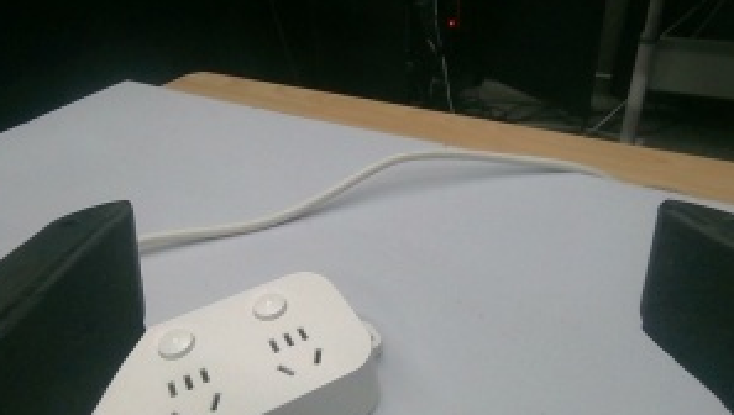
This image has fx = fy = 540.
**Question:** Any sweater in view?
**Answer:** No

**Question:** camera to the tiny red light distance pls
Give it in meters.
**Answer:** The depth is 2.05 m.

